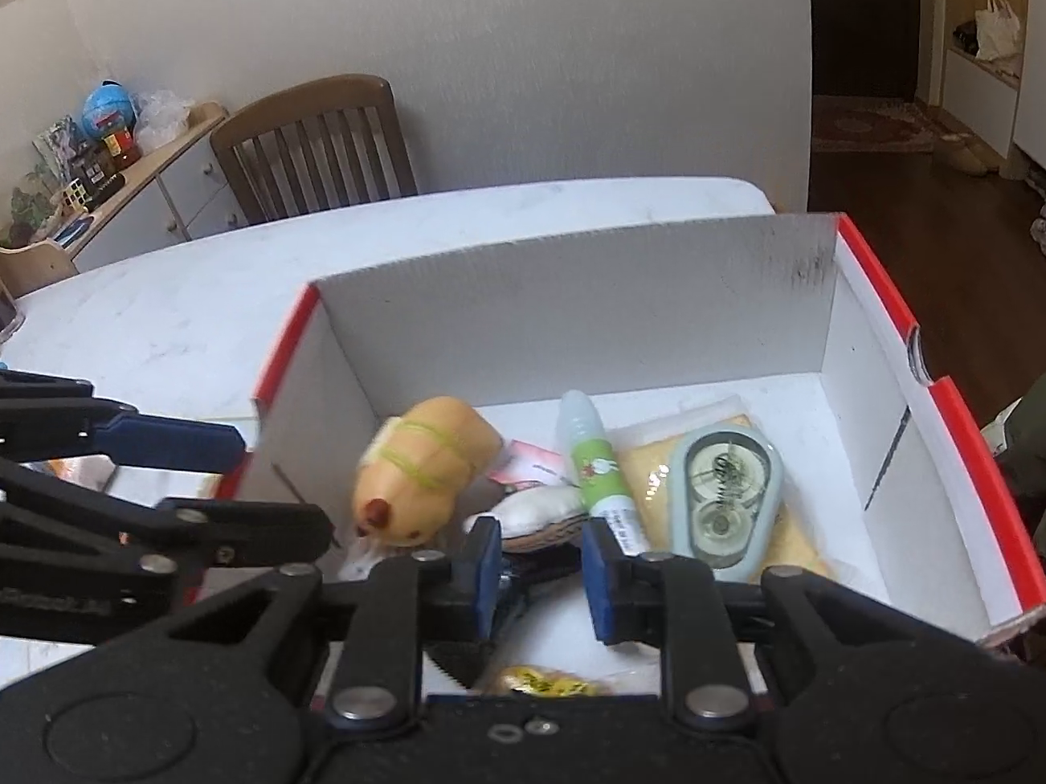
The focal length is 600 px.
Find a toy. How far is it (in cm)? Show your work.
Position in the image: (424, 456)
Opposite edges: (371, 535), (466, 404)
Span in pixels = sqrt((466 - 371)^2 + (535 - 404)^2) = 162 px
Actual span: about 7.3 cm
Distance = focal length * actual span / span in pixels = 600 * 7.3 / 162 = 27.0 cm
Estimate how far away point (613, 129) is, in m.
1.147
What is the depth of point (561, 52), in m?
1.037
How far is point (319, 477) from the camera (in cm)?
27.8
